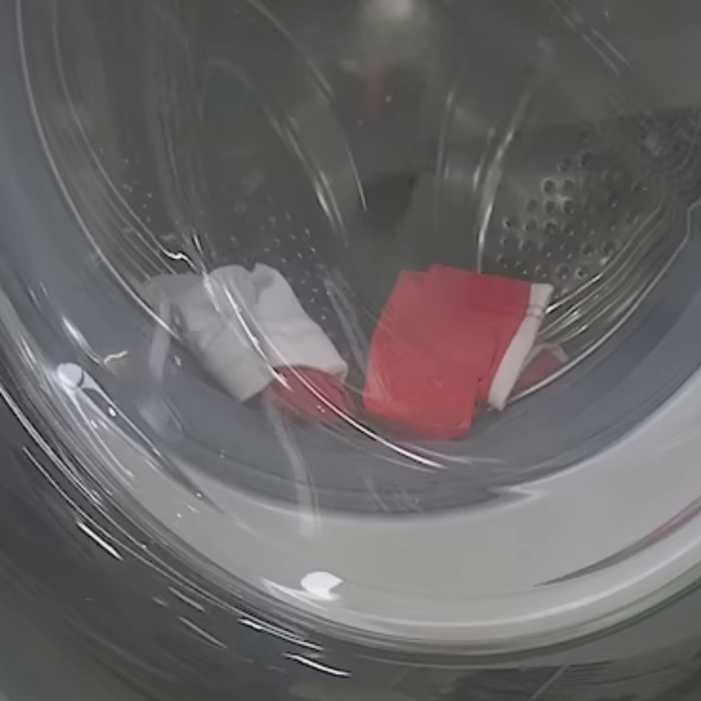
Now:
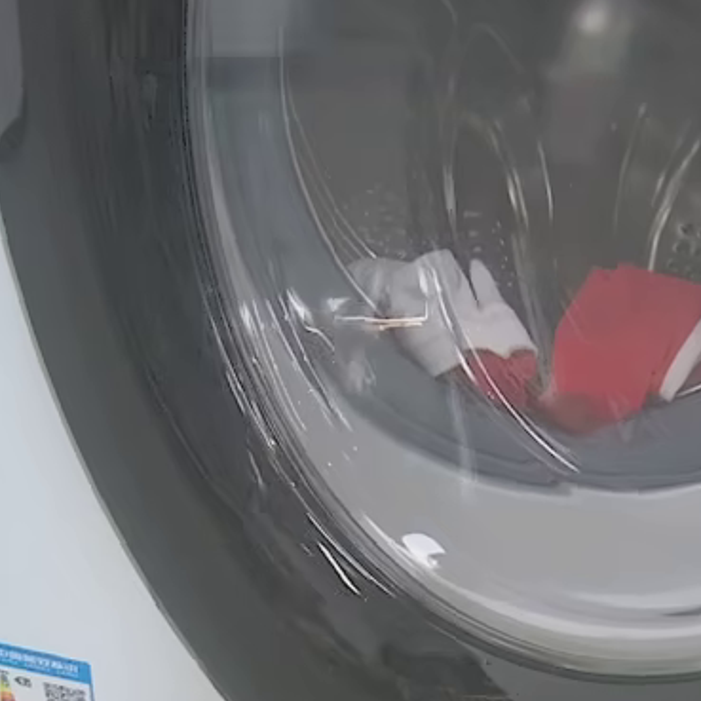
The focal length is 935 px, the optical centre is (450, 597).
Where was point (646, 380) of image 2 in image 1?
[475, 387]
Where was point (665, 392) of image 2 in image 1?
[496, 398]
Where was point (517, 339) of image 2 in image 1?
[328, 354]
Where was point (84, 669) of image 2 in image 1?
out of view
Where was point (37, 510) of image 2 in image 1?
out of view
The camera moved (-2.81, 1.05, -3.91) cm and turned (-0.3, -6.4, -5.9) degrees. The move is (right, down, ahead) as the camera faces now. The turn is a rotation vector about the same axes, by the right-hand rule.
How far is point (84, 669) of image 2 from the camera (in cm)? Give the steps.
Same point in image 1: out of view, so can't triangulate
Estimated depth ≈ 55.4 cm
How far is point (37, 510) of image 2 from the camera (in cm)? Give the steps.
Same point in image 1: out of view, so can't triangulate
Estimated depth ≈ 48.2 cm
